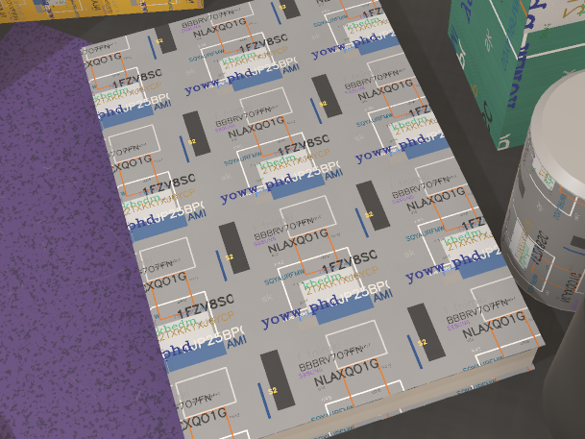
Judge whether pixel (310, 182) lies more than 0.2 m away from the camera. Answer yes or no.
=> Yes.
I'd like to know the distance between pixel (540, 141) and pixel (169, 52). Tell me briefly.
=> ~0.228 m
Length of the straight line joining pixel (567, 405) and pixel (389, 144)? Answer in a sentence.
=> They're about 0.163 m apart.
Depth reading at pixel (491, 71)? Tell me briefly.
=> About 0.525 m from the camera.
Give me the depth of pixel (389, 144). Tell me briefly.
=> About 0.516 m.
